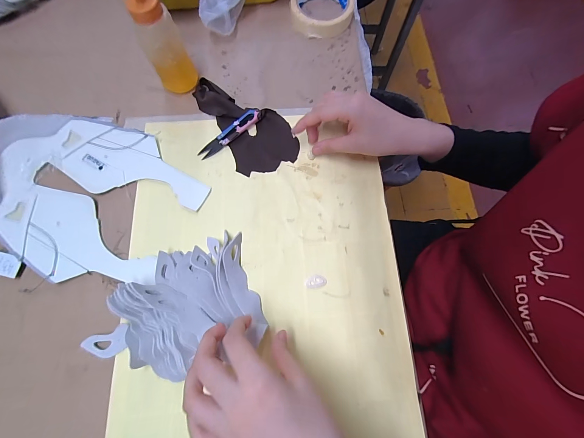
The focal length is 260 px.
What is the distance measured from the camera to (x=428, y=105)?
1.240 metres

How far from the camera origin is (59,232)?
1.035 ft

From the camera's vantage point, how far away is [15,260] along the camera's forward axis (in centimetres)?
29.9

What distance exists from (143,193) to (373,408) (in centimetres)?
36.1

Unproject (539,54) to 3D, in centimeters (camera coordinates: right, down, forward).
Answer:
(131.4, -87.1, 138.7)

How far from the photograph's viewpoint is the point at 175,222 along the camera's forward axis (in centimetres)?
32.2

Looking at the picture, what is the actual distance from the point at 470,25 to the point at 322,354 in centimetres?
210.1

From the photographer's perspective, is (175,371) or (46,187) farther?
(46,187)

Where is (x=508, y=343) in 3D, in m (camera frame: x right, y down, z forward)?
(0.197, 0.114, 0.238)

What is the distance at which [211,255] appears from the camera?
1.018 feet

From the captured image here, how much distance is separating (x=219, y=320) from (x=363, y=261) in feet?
0.566

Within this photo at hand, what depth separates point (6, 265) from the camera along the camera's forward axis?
0.297 metres

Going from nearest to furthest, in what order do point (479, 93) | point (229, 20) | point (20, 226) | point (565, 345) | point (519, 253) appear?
point (565, 345) < point (519, 253) < point (20, 226) < point (229, 20) < point (479, 93)

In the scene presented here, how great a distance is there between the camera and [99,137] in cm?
34.8

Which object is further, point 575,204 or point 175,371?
point 175,371

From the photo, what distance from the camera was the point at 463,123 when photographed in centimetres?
125.5

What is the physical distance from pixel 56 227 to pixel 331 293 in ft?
1.116

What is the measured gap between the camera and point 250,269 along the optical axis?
1.005 ft

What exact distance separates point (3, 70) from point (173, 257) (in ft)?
1.254

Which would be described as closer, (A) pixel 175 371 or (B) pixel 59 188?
(A) pixel 175 371

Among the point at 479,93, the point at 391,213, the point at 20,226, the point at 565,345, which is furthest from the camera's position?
the point at 479,93

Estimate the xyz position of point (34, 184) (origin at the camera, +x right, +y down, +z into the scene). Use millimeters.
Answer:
(-326, -44, 331)

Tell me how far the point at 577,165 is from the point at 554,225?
0.051m
